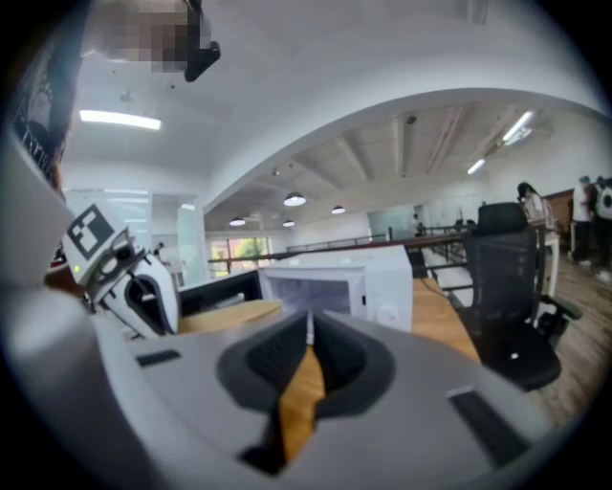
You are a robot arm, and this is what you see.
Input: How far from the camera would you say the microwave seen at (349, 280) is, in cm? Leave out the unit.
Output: 29.9
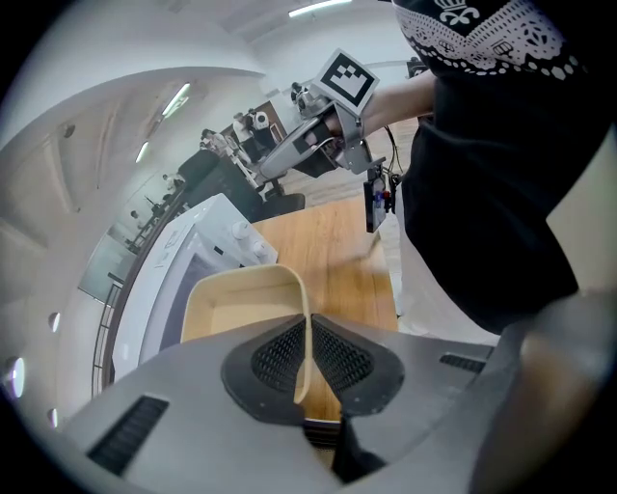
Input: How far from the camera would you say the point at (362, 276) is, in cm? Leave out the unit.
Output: 32.3
